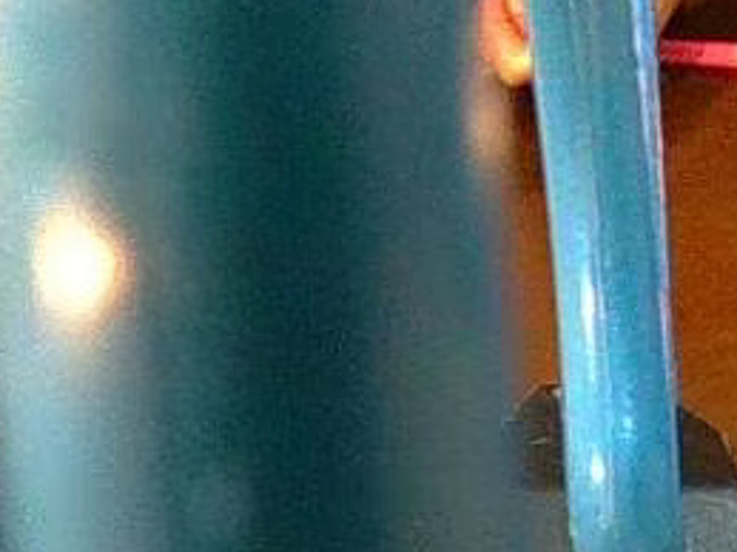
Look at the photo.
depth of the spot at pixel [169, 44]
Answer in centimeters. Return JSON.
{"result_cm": 4.7}

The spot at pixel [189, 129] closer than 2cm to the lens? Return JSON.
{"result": false}

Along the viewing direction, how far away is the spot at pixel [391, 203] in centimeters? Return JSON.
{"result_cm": 5.0}

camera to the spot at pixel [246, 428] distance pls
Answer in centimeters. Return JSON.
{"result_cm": 4.7}

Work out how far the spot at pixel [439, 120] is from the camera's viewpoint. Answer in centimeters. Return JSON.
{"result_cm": 5.2}

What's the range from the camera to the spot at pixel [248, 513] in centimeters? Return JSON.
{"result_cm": 4.8}

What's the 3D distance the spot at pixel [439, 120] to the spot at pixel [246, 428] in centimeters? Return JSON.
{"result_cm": 1.6}

